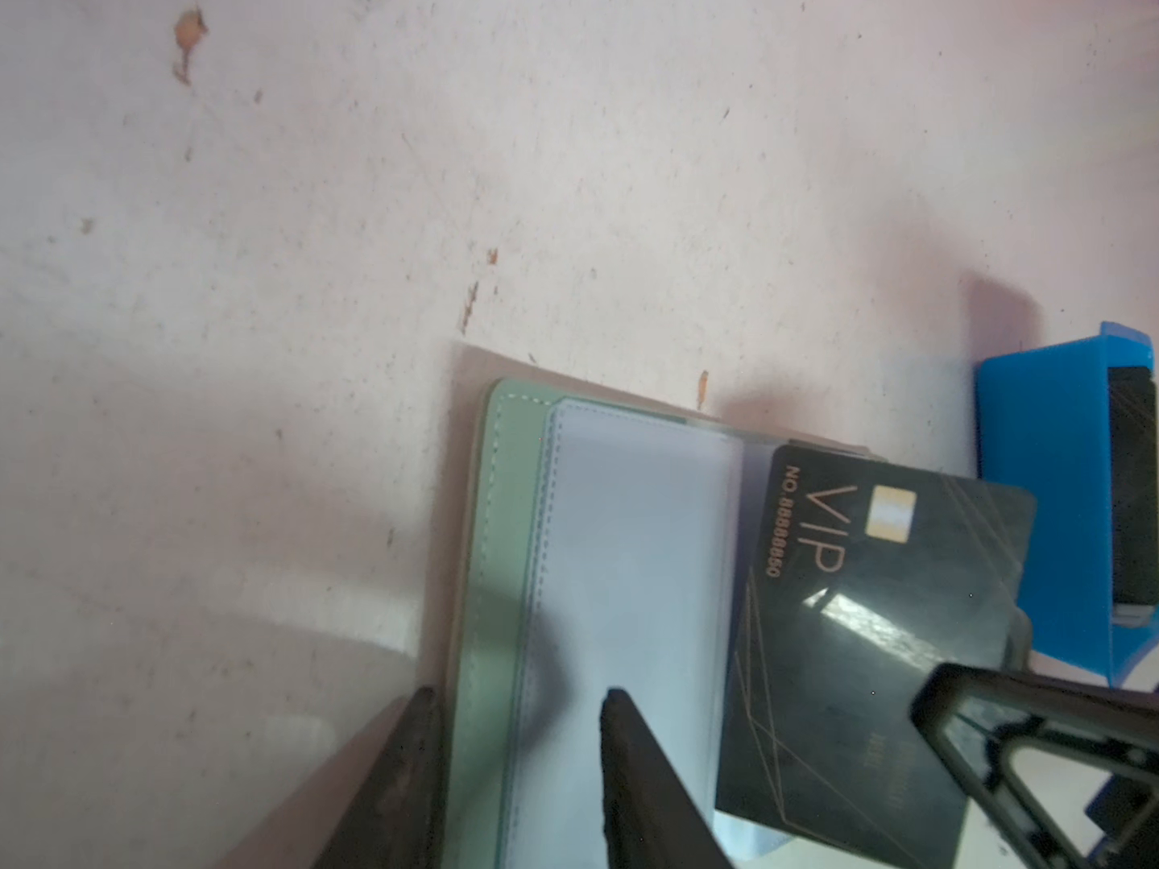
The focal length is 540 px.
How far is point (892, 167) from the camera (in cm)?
19.7
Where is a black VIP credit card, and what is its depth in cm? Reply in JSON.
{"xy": [883, 577], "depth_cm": 12.1}
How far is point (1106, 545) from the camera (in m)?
0.20
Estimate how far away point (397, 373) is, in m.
0.10
